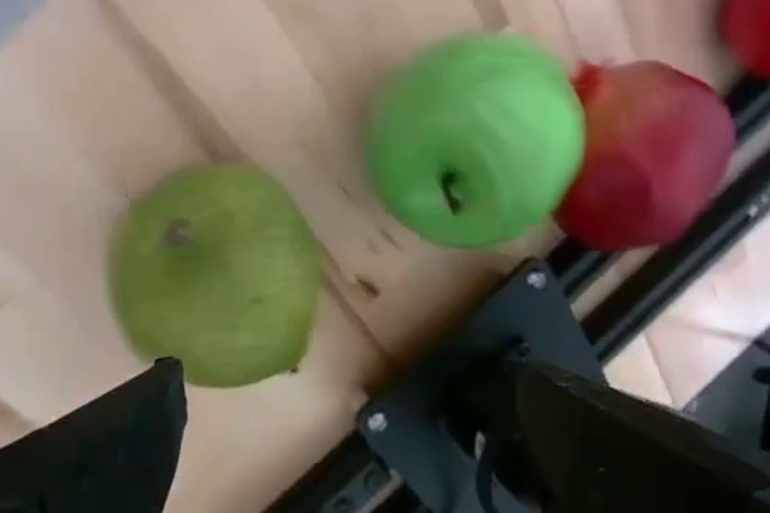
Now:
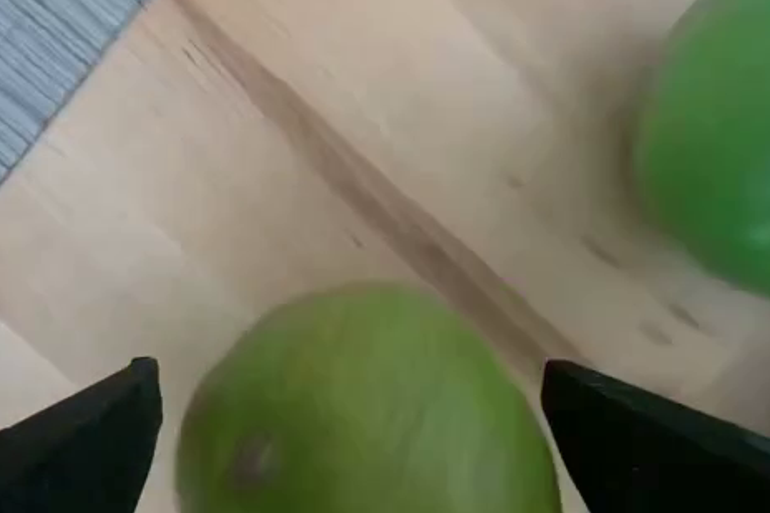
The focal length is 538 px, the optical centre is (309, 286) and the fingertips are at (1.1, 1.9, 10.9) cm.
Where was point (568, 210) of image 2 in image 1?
[330, 164]
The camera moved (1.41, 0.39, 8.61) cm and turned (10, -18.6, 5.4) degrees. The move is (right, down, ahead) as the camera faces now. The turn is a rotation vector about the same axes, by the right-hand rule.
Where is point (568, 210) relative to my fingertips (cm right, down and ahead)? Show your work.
Match in image 1: (330, 164)
Lens distortion: small
Without the rotation = (330, 164) rotated by (-10, 18.6, -5.4) degrees = (503, 246)
Disparity in x = 503 − 568 = -65 px
Pixels from centre = 503 − 309 = 194 px
Depth = (focal length × move right − pixels from centre × move ahead) / disparity = (538 × 1.41 − 194 × 8.61) / (-65) = (758.58 − 1670.34) / (-65) = -911.76 / (-65) = 14.0 cm
Right of the camera = (x − centre x) × depth / focal length = (568 − 309) × 14.0 / 538 = 6.7 cm
Down from the camera = (y − centre y) × depth / focal length = (210 − 286) × 14.0 / 538 = -2.0 cm
Offset = (right, down, depth) − fingertips = (6.7, -2.0, 14.0) − (1.1, 1.9, 10.9) = (5.6, -3.9, 3.1) cm
Between the fingers? no
